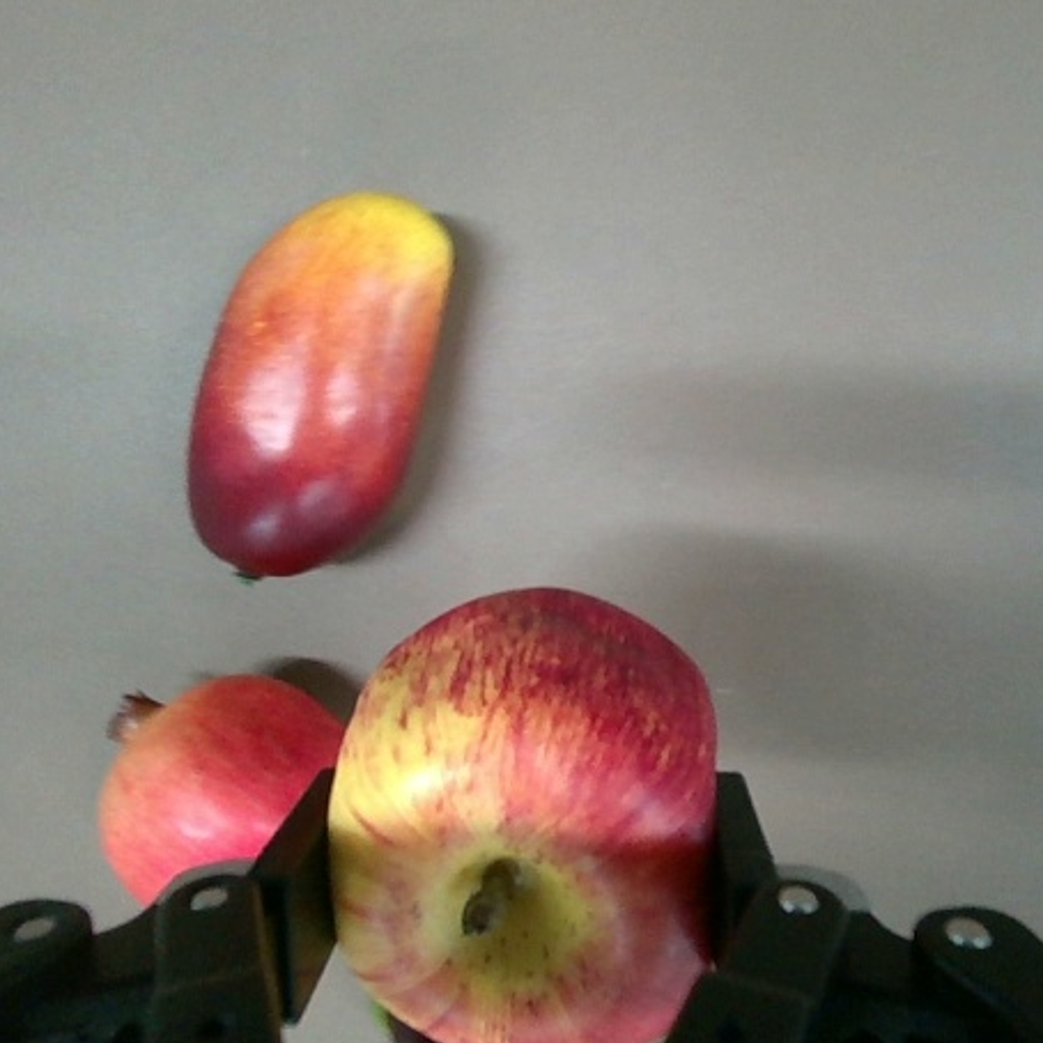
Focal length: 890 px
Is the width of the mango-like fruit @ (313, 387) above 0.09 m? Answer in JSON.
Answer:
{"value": false}
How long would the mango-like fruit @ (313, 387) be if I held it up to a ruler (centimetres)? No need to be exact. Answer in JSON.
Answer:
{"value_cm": 12}
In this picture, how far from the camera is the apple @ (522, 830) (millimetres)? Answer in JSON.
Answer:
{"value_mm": 122}
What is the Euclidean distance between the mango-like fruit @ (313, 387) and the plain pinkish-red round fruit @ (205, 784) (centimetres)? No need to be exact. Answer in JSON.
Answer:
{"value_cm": 12}
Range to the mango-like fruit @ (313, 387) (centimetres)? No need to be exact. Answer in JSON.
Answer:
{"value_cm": 25}
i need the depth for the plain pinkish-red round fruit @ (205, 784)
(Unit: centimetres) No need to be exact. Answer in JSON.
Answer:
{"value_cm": 25}
